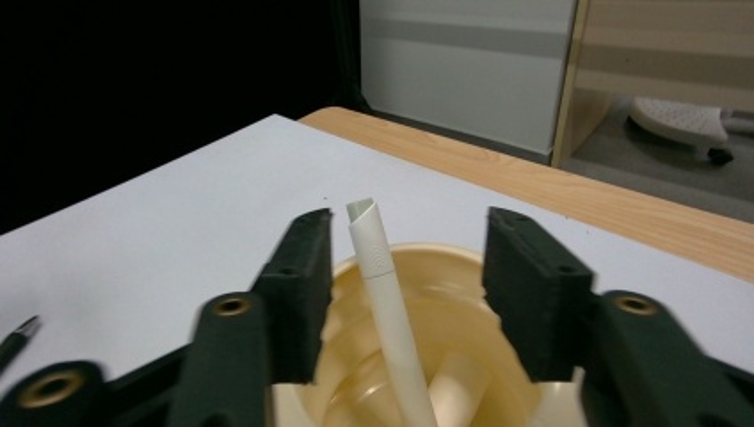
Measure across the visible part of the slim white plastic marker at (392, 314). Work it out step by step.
Real span ≈ 1.1 cm
Edge pixels: (374, 319), (404, 311)
Span in the image = √((404 - 374)² + (319 - 311)²) = 31 px
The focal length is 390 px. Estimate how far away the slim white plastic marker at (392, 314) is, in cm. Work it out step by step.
Depth = focal length · real span / span in the image = 390 · 1.1 / 31 = 13.8 cm
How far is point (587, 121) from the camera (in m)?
1.529
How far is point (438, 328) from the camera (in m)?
0.169
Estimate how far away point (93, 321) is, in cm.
27.3
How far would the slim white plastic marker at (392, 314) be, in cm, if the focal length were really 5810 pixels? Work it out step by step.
Depth = focal length · real span / span in the image = 5810 · 1.1 / 31 = 206.2 cm
